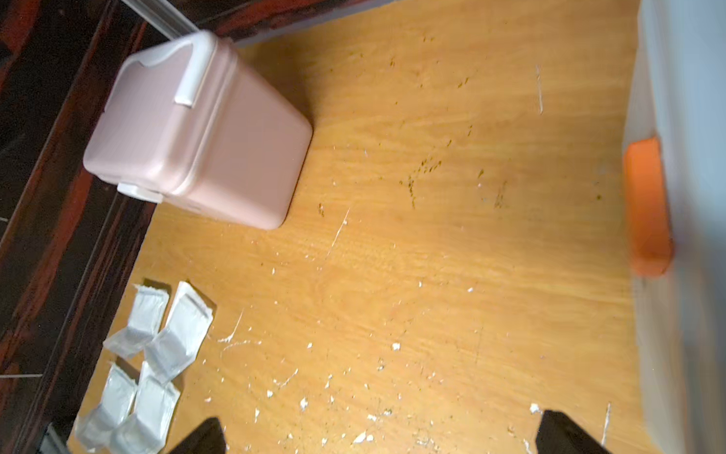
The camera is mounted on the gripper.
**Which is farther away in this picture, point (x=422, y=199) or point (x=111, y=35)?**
point (x=111, y=35)

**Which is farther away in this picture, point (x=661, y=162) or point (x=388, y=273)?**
point (x=388, y=273)

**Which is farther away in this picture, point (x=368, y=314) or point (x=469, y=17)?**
point (x=469, y=17)

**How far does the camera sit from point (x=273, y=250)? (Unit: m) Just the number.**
0.426

